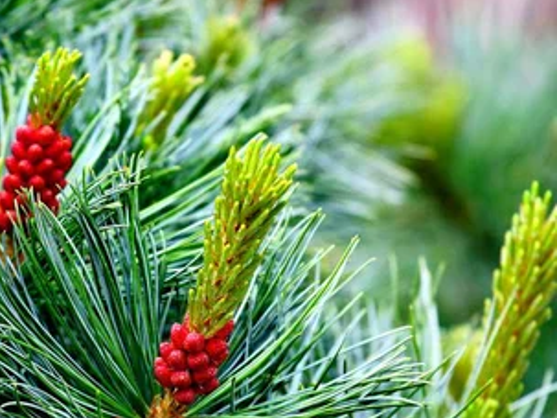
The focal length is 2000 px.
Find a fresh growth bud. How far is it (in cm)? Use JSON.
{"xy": [225, 269], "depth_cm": 49.1}
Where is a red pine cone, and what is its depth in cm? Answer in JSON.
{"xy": [26, 174], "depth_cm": 51.7}
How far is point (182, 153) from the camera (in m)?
0.593
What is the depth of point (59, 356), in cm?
50.6
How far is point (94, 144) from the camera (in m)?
0.557
